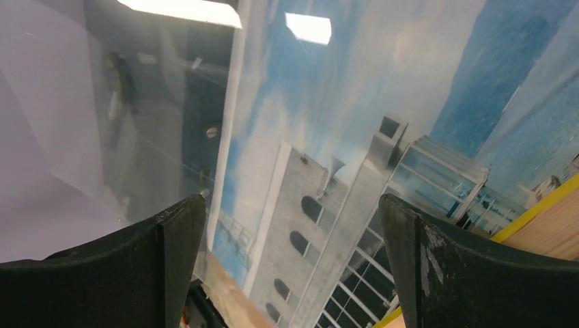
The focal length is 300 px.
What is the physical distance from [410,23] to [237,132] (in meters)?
0.163

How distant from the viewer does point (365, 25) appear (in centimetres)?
15.2

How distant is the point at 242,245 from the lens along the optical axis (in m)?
0.294

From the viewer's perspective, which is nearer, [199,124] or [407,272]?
[407,272]

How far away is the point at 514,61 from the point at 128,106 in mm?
343

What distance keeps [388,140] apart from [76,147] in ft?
1.930

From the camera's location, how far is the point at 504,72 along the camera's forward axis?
115 millimetres

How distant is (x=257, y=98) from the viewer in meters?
0.227

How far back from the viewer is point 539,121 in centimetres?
11.1

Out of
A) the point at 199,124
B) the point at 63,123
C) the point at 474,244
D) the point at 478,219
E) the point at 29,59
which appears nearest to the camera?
the point at 474,244

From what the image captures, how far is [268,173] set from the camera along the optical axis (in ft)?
0.778

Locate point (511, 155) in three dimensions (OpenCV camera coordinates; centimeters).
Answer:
(8.8, -0.5, 11.9)

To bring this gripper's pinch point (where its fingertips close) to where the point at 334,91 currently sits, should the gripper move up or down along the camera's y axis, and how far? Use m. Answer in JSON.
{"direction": "up", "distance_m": 0.061}

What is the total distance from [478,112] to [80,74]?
57.3cm

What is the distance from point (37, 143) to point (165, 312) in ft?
1.828

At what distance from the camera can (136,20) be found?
273 mm

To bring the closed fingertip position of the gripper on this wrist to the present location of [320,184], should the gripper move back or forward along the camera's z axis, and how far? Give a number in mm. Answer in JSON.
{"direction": "forward", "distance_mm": 50}

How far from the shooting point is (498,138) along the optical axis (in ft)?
0.399

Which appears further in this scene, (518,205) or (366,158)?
(366,158)

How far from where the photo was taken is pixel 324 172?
0.638 ft

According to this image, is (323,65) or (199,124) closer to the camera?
(323,65)

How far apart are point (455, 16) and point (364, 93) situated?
0.174 ft

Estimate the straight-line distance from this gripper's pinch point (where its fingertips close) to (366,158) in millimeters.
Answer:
51

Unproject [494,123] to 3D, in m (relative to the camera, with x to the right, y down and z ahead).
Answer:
(0.082, -0.019, 0.121)

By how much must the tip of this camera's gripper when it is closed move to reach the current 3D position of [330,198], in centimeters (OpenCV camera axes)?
(2.5, 0.4, 4.7)

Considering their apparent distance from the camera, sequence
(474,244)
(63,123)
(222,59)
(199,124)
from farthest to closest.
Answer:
1. (63,123)
2. (199,124)
3. (222,59)
4. (474,244)

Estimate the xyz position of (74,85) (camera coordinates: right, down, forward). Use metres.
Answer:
(-0.363, -0.137, 0.483)
